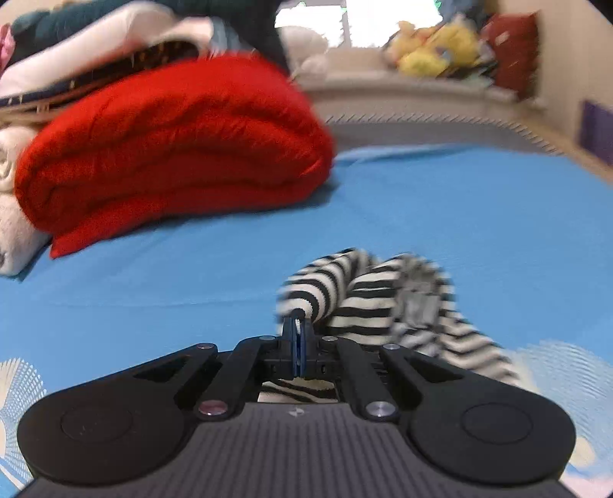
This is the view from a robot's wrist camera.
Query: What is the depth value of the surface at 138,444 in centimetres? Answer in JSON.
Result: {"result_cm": 4.2}
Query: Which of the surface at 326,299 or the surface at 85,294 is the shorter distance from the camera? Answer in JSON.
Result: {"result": "surface at 326,299"}
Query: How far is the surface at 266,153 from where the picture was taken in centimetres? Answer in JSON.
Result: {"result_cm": 34.6}
